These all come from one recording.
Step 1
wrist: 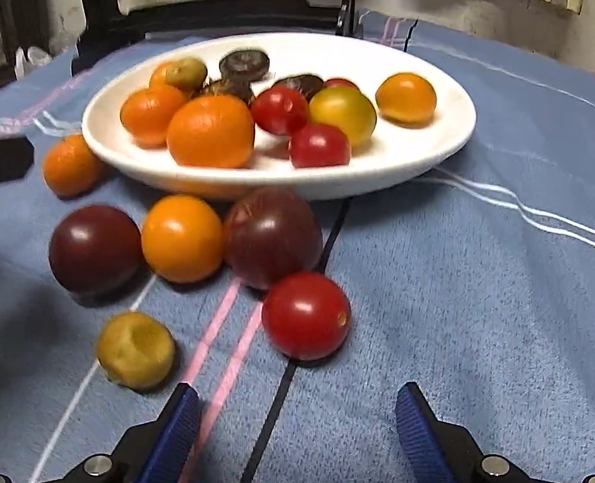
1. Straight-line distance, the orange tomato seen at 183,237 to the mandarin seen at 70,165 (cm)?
11.3
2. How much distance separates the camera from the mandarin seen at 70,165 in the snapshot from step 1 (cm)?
19.7
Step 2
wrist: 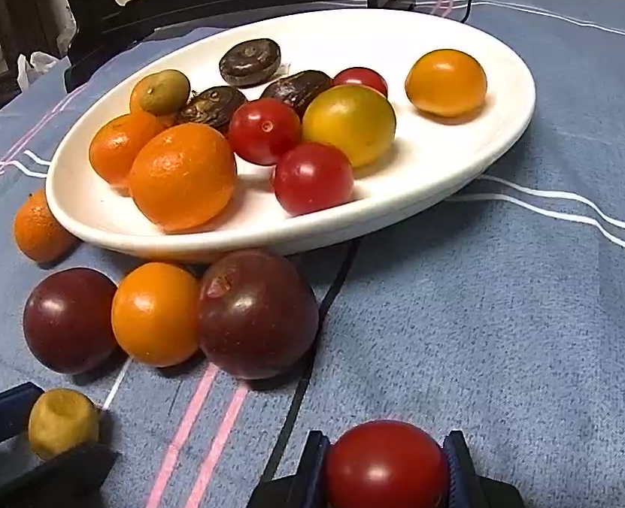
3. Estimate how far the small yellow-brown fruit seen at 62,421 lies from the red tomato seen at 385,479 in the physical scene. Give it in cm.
10.6
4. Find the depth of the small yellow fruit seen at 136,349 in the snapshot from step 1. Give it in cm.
11.4
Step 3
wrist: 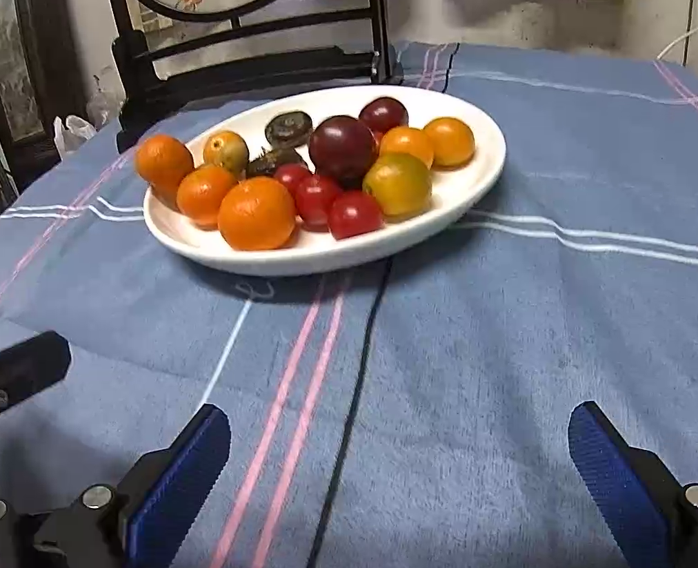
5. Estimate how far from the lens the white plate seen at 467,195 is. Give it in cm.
21.3
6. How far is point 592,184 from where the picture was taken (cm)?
26.6
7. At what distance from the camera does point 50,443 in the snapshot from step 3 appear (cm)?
17.8
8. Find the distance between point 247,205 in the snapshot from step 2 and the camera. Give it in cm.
20.3
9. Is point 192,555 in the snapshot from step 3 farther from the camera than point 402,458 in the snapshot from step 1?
yes
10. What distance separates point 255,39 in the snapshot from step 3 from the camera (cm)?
109.9
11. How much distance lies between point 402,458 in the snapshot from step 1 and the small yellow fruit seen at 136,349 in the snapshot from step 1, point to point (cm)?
9.3
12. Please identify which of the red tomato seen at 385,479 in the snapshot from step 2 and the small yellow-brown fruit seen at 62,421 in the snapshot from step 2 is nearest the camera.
red tomato
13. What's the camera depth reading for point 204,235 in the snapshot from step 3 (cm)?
27.3
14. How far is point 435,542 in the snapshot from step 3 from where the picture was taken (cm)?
12.5
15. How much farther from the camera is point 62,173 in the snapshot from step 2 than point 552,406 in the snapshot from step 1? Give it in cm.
11.1
